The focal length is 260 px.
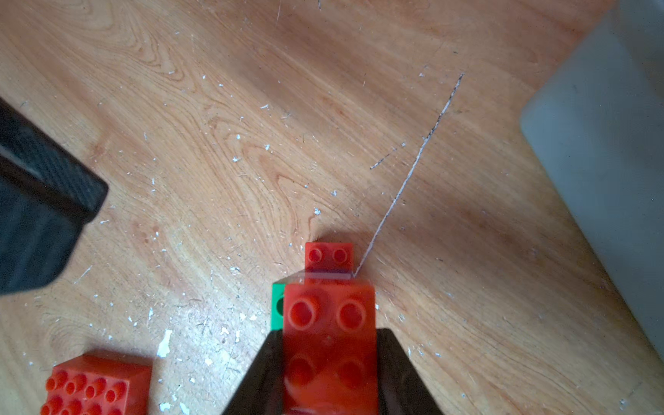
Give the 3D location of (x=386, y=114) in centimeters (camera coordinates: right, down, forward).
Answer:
(4.2, -6.8, 19.7)

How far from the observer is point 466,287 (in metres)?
0.176

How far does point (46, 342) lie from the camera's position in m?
0.215

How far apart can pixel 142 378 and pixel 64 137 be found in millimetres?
216

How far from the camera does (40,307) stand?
22.0 centimetres

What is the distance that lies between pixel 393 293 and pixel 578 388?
11.9 cm

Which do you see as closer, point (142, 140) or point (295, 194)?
point (295, 194)

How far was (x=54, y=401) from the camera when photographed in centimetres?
18.3

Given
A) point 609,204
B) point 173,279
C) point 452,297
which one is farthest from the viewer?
point 173,279

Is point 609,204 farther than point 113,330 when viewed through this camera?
No

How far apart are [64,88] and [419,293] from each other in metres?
0.366

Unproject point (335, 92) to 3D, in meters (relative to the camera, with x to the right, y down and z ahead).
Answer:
(0.003, -0.087, 0.204)

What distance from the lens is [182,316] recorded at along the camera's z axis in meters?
0.201

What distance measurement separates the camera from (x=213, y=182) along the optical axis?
8.28 inches

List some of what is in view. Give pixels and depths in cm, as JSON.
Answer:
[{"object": "red brick", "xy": [329, 343], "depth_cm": 8.1}]

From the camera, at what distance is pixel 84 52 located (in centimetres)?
24.7

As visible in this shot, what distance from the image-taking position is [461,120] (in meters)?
0.188

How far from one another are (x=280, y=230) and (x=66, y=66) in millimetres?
273
